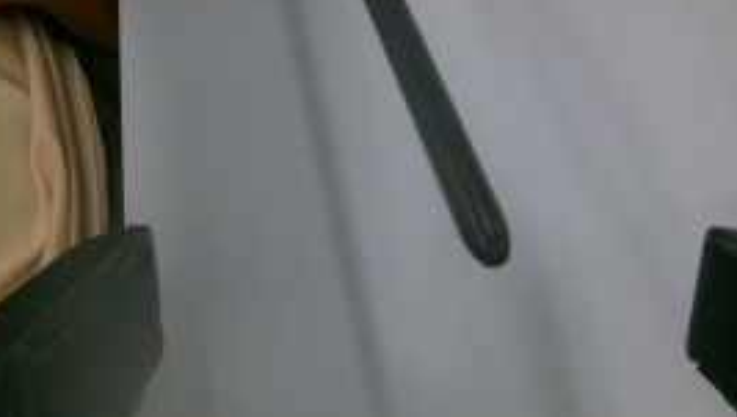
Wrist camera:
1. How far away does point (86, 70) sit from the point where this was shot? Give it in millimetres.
274 mm or so.
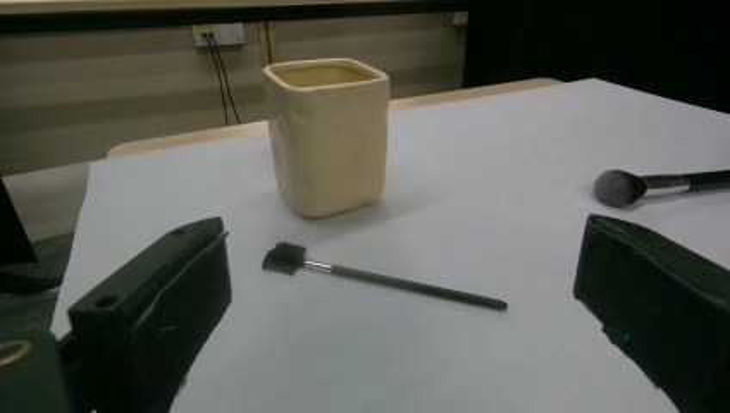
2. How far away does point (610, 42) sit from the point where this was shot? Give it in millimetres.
1134 mm or so.
